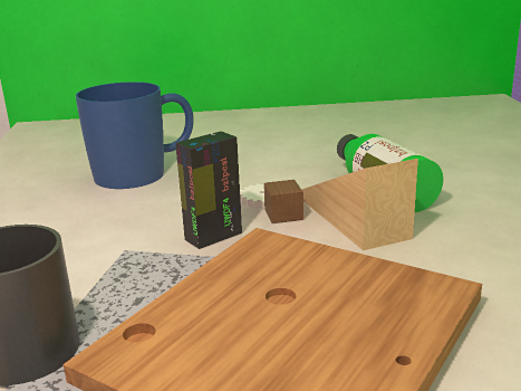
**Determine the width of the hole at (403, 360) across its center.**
9 mm.

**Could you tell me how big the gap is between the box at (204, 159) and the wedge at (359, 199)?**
82 mm.

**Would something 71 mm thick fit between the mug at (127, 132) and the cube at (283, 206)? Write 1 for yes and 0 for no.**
1

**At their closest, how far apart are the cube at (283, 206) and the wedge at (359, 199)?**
14 mm.

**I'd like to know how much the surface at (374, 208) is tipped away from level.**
90°.

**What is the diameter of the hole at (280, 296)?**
22 mm.

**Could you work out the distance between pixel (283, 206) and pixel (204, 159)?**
101 mm.

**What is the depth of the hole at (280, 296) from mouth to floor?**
6 mm.

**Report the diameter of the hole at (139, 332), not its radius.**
22 mm.

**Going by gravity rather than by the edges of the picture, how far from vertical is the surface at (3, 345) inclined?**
0°.

